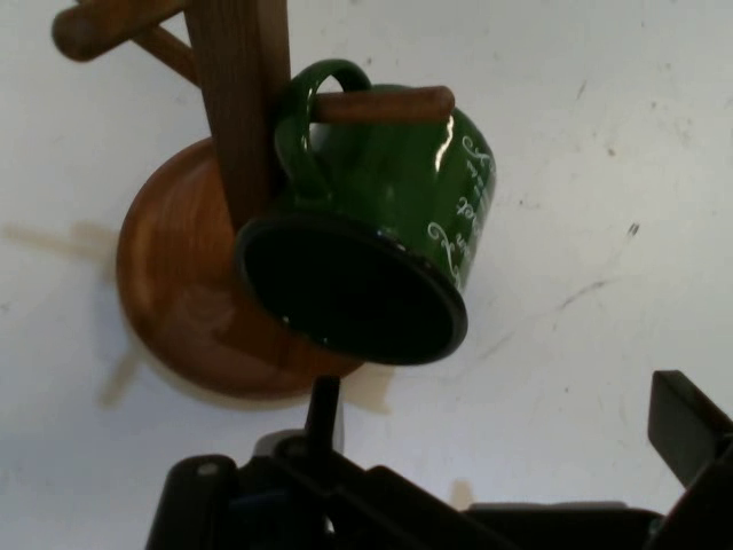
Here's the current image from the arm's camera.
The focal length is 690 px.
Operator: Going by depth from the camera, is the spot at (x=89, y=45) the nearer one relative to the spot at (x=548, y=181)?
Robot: yes
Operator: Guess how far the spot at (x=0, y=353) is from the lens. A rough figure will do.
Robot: approximately 34 cm
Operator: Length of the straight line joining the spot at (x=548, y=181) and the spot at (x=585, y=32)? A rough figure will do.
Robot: approximately 12 cm
